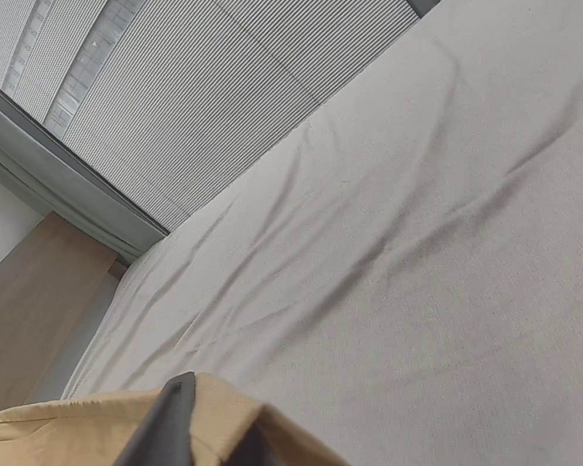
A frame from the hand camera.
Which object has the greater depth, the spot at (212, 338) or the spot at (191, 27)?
The spot at (191, 27)
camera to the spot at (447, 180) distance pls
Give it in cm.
36 cm
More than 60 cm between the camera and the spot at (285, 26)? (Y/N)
Y
